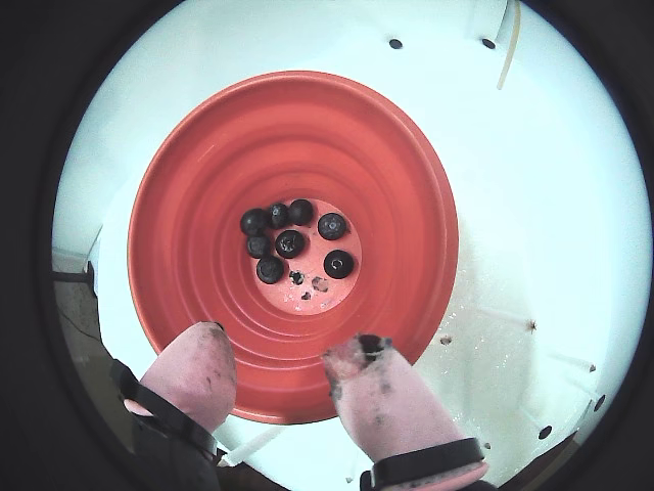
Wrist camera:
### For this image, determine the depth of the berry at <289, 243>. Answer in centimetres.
21.2 cm.

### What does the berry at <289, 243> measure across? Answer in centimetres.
1.8 cm.

